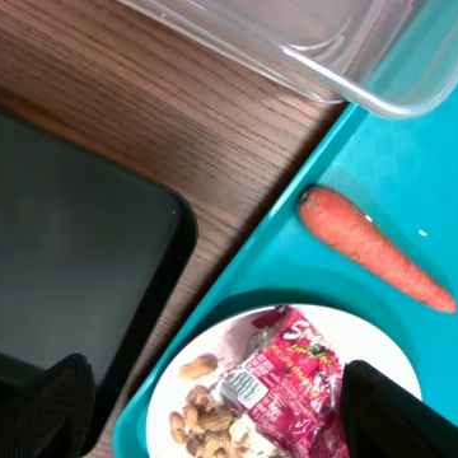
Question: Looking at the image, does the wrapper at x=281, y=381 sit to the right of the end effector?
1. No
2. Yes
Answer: 2

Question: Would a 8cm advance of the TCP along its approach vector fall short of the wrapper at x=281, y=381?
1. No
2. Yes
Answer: 2

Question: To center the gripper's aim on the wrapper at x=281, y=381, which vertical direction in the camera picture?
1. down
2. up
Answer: 1

